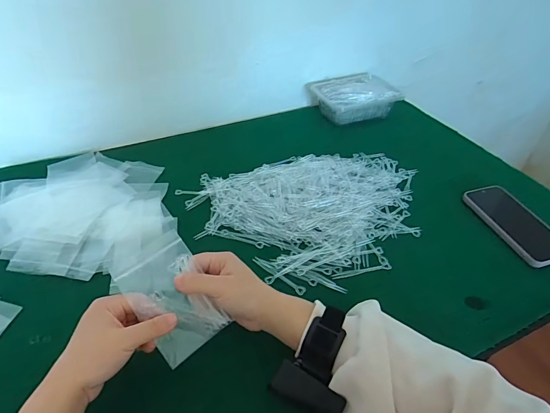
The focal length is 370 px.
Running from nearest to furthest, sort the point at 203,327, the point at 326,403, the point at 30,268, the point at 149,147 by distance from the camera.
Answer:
the point at 326,403
the point at 203,327
the point at 30,268
the point at 149,147

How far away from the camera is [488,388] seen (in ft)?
1.028

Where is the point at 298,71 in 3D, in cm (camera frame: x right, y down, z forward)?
(5.2, -30.1, 81.9)

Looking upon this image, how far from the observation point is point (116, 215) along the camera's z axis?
0.547 m

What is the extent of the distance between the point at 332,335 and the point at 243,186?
31.7cm

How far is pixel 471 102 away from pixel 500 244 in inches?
29.62

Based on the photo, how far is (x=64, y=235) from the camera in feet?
1.722

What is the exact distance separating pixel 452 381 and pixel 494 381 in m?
0.045

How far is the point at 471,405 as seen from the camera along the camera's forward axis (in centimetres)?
29.7

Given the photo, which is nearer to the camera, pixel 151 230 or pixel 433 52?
pixel 151 230

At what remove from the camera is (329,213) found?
1.851 ft

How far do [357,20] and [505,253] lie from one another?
0.616 meters

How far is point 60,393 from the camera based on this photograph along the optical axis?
305mm

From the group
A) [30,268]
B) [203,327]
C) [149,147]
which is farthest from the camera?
[149,147]

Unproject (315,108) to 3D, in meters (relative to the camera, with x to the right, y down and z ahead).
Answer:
(0.091, -0.223, 0.831)

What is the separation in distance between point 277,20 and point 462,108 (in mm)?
628

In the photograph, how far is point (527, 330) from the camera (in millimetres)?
441

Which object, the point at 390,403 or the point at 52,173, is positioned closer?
the point at 390,403

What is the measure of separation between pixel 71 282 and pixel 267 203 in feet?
0.958

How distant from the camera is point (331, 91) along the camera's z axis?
2.548ft

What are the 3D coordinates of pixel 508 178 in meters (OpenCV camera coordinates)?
(0.437, -0.053, 0.685)

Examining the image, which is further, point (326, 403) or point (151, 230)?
point (151, 230)

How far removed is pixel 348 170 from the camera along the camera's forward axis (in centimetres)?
64.5
